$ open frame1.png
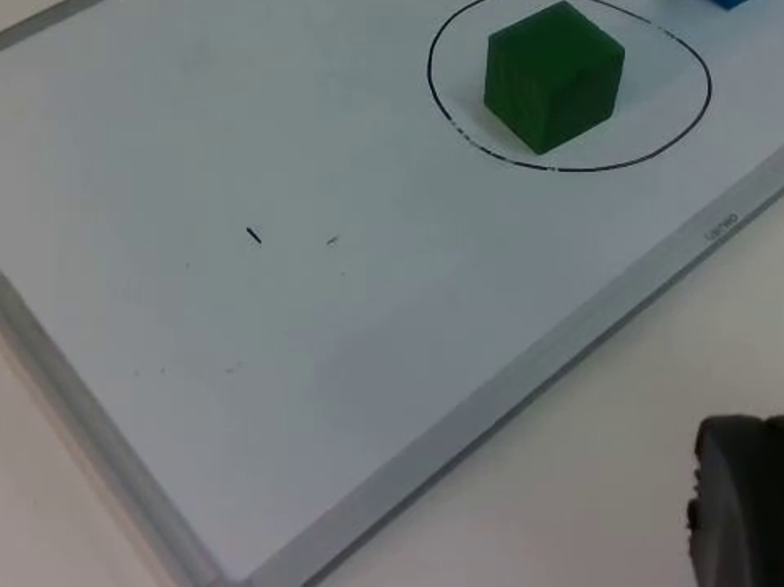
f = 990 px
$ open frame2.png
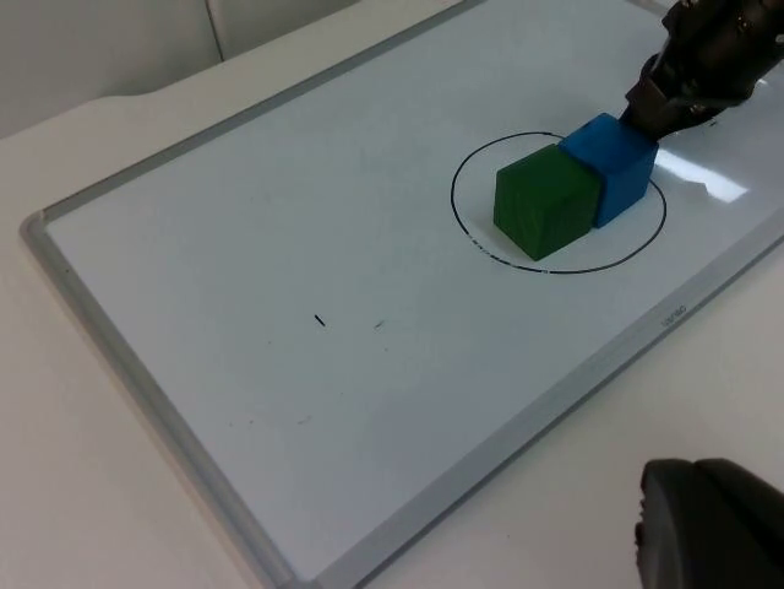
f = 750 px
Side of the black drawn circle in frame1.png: right.
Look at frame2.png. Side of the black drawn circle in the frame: right.
